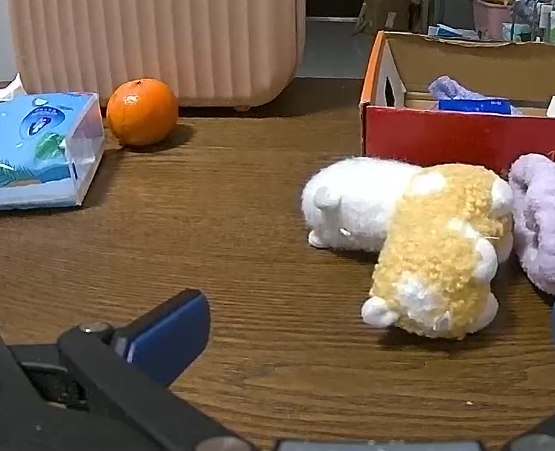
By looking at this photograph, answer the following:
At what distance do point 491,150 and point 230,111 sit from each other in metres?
0.286

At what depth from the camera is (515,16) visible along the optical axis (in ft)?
6.716

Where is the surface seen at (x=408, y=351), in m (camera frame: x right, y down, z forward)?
(0.060, 0.061, 0.247)

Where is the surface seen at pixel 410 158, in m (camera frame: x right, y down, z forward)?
(0.084, -0.042, 0.334)

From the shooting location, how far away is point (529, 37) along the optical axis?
6.320 ft

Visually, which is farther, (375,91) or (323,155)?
(323,155)

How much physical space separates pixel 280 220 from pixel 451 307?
0.504ft

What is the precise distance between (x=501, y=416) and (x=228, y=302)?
150 mm

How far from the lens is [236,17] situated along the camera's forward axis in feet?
1.515

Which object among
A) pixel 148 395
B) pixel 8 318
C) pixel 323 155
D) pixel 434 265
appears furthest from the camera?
pixel 323 155

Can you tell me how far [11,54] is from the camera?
290.6 centimetres

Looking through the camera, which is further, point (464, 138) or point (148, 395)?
point (464, 138)

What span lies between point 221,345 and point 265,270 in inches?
2.47

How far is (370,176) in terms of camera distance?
11.62 inches

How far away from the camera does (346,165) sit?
30.8cm

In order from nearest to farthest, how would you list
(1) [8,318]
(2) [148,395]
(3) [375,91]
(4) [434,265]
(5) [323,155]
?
(2) [148,395] → (4) [434,265] → (1) [8,318] → (3) [375,91] → (5) [323,155]

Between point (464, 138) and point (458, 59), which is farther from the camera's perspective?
point (458, 59)

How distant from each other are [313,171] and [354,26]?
4.248 meters

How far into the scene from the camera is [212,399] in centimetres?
23.3

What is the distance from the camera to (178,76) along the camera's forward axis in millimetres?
502

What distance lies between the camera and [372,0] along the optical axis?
12.937ft

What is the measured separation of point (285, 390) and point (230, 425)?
0.031 meters

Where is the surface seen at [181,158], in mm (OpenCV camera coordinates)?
(-81, -55, 448)
